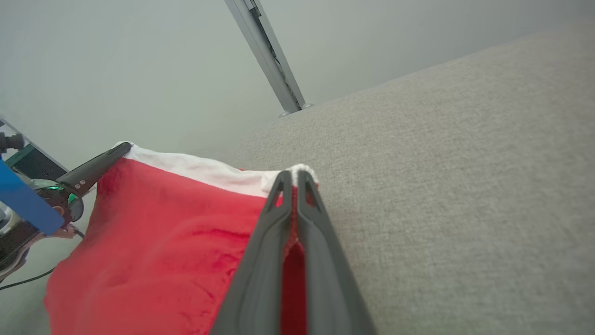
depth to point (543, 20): 39.1 cm
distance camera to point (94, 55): 57.1 cm
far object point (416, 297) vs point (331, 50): point (331, 50)
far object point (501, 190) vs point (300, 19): point (300, 19)
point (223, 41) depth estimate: 51.7 cm
